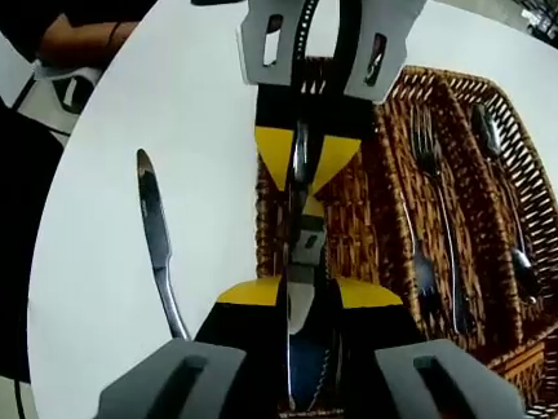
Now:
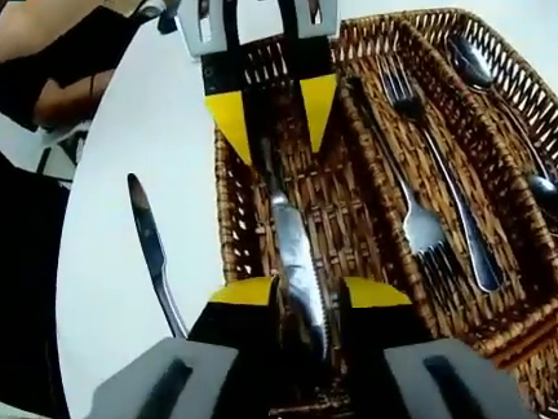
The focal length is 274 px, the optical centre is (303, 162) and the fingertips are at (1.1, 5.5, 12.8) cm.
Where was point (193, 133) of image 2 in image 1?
[216, 125]
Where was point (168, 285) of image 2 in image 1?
[170, 280]
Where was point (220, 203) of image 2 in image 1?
[260, 223]
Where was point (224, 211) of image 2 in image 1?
[263, 231]
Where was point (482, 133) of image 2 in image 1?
[486, 206]
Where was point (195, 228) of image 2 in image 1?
[205, 227]
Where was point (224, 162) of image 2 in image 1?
[265, 181]
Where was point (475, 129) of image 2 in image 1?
[481, 200]
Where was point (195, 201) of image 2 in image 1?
[211, 199]
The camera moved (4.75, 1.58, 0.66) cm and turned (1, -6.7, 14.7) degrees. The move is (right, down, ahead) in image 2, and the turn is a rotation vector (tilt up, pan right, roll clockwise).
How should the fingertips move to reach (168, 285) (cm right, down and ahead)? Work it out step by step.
Same point in image 1: (170, 280)
Lens distortion: too large to triangulate
Depth ≈ 16.6 cm
Right of the camera ≈ -9.8 cm
Down from the camera ≈ 9.0 cm
Offset = (right, down, depth) − fingertips = (-9.8, 9.0, 16.6) − (1.1, 5.5, 12.8) = (-10.9, 3.5, 3.8) cm
Between the fingers? no
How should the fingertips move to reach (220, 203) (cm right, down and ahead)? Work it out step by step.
Same point in image 1: (260, 223)
Lens distortion: small
Corrected for the turn = (260, 223) rotated by (-1, 6.7, -14.7) degrees = (309, 232)
Parallax in x = 309 − 220 = 89 px
Pixels from centre = 309 − 303 = 6 px
Depth = (focal length × move right − pixels from centre × move ahead) / parallax = (274 × 4.75 − 6 × 0.66) / 89 = (1301.5 − 3.96) / 89 = 1297.54 / 89 = 14.6 cm
Right of the camera ≈ -4.6 cm
Down from the camera ≈ 2.3 cm
Offset = (right, down, depth) − fingertips = (-4.6, 2.3, 14.6) − (1.1, 5.5, 12.8) = (-5.7, -3.2, 1.8) cm
Between the fingers? no
